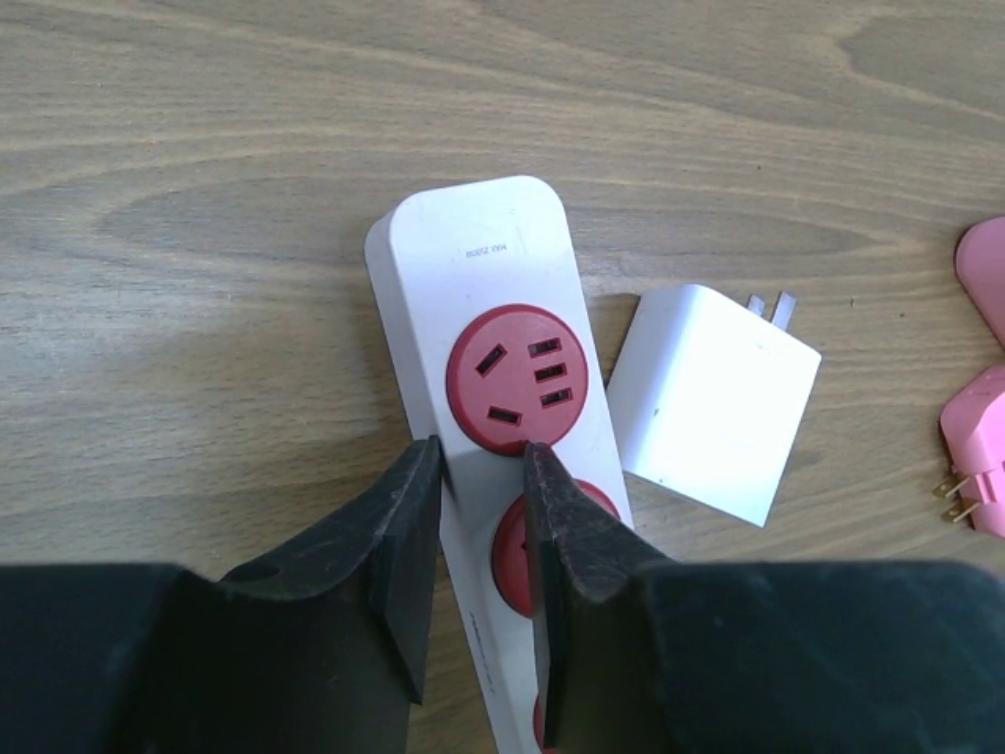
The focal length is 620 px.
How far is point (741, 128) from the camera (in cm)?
20.6
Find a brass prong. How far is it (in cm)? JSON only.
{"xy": [953, 483], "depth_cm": 25.2}
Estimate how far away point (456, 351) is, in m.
0.140
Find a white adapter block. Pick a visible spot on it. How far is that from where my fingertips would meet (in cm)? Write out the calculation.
Where the fingertips would meet: at (482, 452), depth ≈ 14.9 cm
White adapter block: at (710, 385), depth ≈ 16.9 cm
Ahead = object depth - fingertip depth = 16.9 - 14.9 = 2.0 cm
Right of the fingertips ≈ 6.2 cm
Down from the fingertips ≈ -1.6 cm
Distance = √(ahead² + right² + down²) = √(2.0² + 6.2² + (-1.6)²) = 6.7 cm
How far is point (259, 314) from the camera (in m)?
0.153
